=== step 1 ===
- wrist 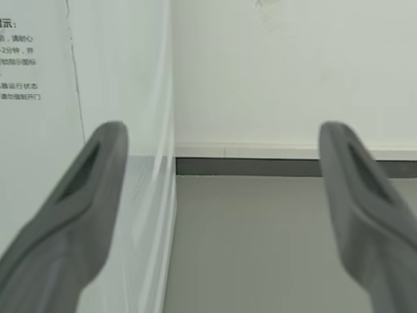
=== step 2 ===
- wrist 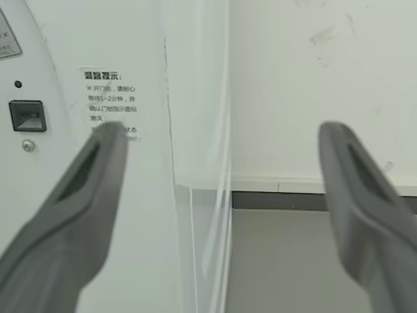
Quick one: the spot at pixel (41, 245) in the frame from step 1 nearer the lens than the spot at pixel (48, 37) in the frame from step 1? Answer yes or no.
Yes.
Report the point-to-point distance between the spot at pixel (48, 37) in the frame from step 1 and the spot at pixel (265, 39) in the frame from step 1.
approx 0.676 m
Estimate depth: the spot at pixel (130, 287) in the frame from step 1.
Somewhere near 0.454 m.
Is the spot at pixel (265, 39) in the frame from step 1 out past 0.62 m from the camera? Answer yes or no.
Yes.
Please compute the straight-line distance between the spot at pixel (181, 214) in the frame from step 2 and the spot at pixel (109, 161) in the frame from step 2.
Approximately 0.247 m.
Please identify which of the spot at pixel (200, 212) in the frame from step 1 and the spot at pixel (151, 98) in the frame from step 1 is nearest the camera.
The nearer one is the spot at pixel (151, 98) in the frame from step 1.
